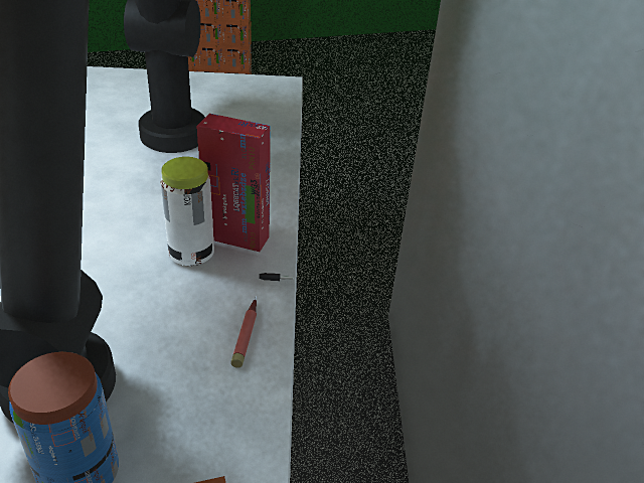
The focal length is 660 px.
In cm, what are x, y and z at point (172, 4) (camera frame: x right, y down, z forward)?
(-22.2, -35.3, 98.4)

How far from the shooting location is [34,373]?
565 millimetres

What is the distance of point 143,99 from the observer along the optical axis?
1.270 m

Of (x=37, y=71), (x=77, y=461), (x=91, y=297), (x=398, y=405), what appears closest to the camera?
(x=37, y=71)

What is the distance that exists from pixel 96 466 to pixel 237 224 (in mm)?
394

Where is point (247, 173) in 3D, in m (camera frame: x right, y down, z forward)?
(-0.097, -0.087, 0.852)

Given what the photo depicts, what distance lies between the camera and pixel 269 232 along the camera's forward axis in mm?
949

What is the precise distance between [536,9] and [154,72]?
59.3cm

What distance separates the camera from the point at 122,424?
69.2 cm

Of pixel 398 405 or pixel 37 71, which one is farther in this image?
pixel 398 405

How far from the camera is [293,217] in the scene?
99.5 centimetres

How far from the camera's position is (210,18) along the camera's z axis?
95.24 inches

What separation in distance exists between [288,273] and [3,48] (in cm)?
50.8

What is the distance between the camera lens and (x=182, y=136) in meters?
1.105

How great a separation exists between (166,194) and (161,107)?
32.1 centimetres

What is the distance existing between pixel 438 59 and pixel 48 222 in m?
0.951

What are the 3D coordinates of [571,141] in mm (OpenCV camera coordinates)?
(247, -99, 656)

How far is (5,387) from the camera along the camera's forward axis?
67.7cm

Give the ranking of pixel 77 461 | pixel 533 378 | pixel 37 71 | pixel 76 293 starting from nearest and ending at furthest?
1. pixel 37 71
2. pixel 77 461
3. pixel 76 293
4. pixel 533 378

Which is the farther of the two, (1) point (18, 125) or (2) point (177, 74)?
(2) point (177, 74)

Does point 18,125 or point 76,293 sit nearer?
point 18,125

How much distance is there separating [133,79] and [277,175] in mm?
451

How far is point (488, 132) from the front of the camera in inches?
37.08
